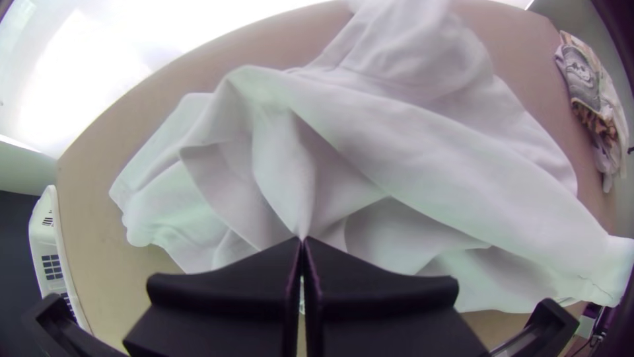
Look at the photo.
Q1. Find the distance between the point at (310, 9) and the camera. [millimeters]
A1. 214 mm

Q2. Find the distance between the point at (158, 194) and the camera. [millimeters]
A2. 161 mm

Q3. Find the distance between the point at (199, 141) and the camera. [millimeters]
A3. 144 mm

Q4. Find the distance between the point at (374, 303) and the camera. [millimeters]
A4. 35 mm

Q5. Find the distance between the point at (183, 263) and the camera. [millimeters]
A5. 183 mm

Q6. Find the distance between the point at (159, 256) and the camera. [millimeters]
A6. 199 mm

